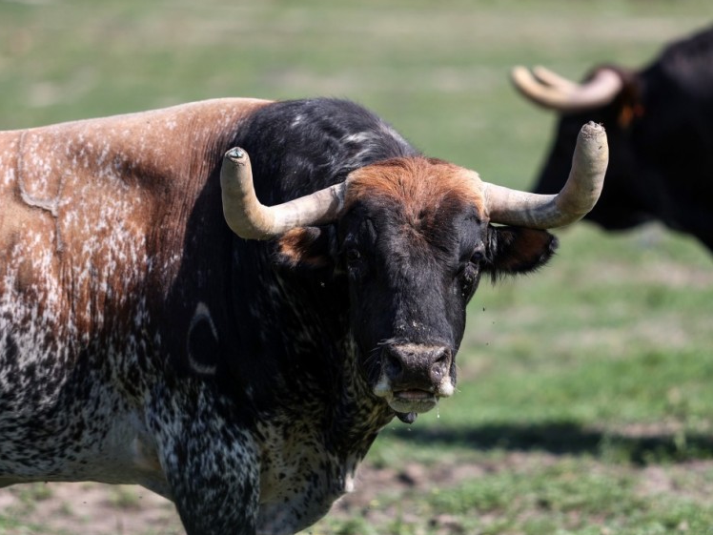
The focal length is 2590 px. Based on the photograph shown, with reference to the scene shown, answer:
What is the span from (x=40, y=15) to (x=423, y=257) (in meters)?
57.1

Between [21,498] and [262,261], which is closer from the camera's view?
[262,261]

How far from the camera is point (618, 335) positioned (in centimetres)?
2358

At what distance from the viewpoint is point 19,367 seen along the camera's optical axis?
10211 millimetres

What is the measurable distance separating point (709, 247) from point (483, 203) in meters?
10.0

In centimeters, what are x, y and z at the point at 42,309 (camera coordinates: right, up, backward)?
(-125, -17, -1029)

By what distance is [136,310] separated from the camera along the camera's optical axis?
33.7ft

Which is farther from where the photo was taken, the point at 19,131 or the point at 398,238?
the point at 19,131

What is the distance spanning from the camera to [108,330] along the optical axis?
33.9 feet

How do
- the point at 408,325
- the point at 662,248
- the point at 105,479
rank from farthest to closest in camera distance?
the point at 662,248 > the point at 105,479 > the point at 408,325

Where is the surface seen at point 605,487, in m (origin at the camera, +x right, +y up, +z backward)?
(1.43, -1.26, -14.83)

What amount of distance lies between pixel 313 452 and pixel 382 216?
1.51 metres

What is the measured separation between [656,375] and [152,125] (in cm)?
1017

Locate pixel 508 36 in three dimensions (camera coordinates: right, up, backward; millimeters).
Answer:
(4245, 6441, -72162)

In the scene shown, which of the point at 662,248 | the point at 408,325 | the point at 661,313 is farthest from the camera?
the point at 662,248

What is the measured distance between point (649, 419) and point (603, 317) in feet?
22.2

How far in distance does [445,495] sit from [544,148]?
100 feet

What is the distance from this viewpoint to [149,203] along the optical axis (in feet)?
34.4

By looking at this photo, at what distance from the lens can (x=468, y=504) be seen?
14.3 meters

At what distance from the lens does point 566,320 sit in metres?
24.8

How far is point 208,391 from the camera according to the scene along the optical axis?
32.8 feet

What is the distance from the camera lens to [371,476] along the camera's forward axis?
50.8 feet

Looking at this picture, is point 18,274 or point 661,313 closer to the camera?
point 18,274
